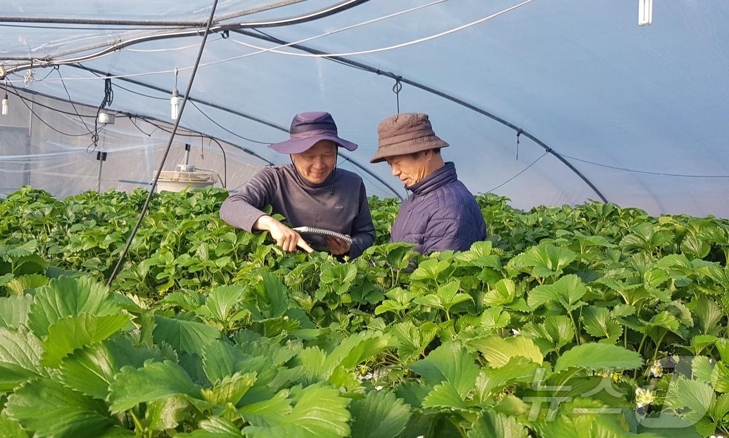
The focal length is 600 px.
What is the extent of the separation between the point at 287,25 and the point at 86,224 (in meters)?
4.16

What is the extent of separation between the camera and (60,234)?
3.25m

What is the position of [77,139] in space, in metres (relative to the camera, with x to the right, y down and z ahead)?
(-6.48, -1.80, 13.59)

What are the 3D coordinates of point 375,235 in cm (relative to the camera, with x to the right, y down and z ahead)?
(6, 9, 320)

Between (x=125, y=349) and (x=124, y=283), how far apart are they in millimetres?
1908

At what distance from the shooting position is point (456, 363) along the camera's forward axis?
74cm

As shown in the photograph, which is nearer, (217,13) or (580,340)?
(580,340)

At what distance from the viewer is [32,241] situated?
147 cm

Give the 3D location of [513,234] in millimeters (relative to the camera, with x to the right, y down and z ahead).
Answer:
(754, 80, 3039)

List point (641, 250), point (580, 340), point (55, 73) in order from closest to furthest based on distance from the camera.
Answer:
1. point (580, 340)
2. point (641, 250)
3. point (55, 73)

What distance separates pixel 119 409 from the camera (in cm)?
47

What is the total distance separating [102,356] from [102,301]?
0.13 meters

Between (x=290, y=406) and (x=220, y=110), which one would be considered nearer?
(x=290, y=406)

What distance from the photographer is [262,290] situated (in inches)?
42.0

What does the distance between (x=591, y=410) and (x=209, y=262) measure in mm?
1710

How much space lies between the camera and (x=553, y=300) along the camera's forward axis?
3.93 feet

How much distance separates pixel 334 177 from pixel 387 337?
225 centimetres

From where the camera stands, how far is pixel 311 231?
2.31m

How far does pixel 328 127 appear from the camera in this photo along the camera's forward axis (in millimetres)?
2740

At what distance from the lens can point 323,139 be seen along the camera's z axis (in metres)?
2.63

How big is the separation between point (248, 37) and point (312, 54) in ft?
2.85

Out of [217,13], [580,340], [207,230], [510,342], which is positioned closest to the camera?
[510,342]

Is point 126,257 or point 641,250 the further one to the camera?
point 126,257
